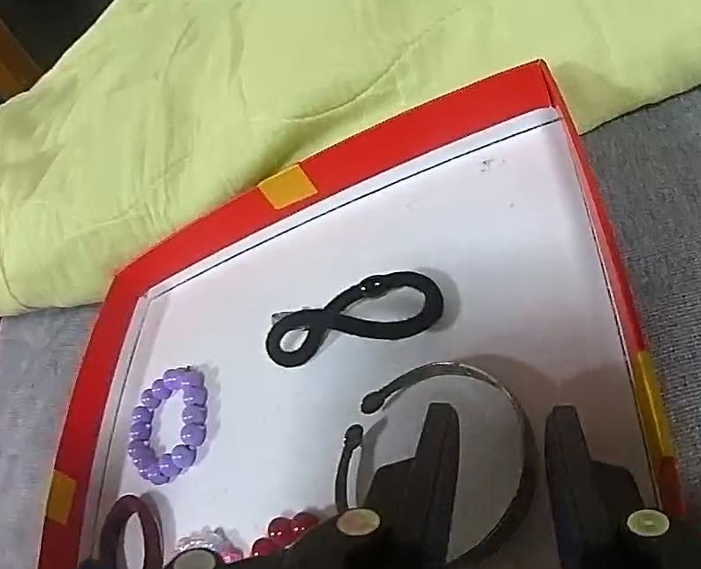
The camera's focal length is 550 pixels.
Q: Which is the more faraway one, the spot at column 330, row 309 or the spot at column 42, row 217?
A: spot at column 42, row 217
Q: Would you say the spot at column 671, row 151 lies more than 400 mm from where the camera is?
A: Nope.
Q: Farther one, the spot at column 413, row 503 or the spot at column 64, row 87?
A: spot at column 64, row 87
